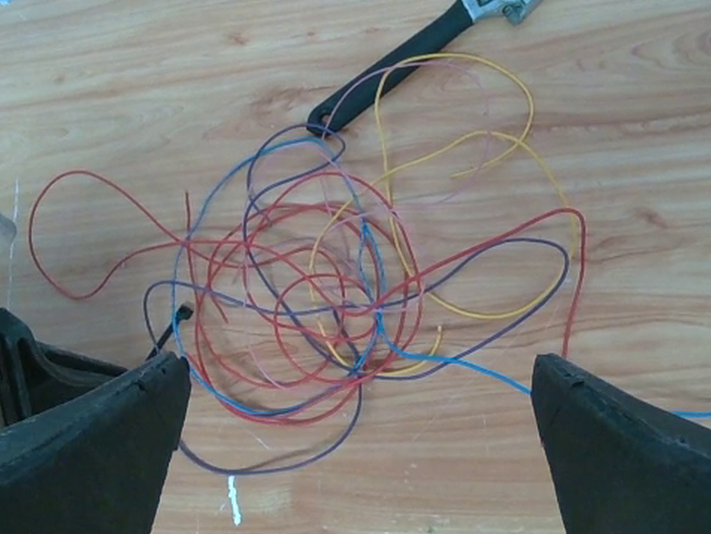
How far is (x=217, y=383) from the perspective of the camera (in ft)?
1.12

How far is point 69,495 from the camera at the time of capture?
89mm

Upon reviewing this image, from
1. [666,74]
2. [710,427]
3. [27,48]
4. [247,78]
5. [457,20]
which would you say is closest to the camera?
[710,427]

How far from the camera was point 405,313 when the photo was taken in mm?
331

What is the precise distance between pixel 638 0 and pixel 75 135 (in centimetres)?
40.2

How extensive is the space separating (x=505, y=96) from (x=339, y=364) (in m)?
0.20

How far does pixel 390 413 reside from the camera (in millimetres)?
312

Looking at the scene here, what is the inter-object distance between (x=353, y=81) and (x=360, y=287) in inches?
5.67

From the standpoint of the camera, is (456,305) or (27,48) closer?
(456,305)

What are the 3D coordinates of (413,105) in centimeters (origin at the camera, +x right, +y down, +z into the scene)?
(3.7, -10.4, 38.1)

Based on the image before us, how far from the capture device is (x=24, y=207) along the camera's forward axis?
16.73 inches

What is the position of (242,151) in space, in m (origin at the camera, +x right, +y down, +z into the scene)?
(-0.076, -0.078, 0.398)

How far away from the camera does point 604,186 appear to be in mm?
332

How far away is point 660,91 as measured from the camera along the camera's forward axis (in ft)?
1.13

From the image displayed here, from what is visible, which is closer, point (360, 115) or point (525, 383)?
point (525, 383)

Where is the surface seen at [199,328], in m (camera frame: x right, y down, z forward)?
(-0.096, 0.038, 0.357)

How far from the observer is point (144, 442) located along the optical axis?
12.1 cm

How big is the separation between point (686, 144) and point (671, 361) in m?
0.13

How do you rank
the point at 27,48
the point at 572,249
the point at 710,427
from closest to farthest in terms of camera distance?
the point at 710,427, the point at 572,249, the point at 27,48

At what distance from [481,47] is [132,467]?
1.153ft

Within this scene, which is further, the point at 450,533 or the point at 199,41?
the point at 199,41

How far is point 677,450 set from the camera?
3.38 inches

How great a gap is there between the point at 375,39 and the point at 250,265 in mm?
181
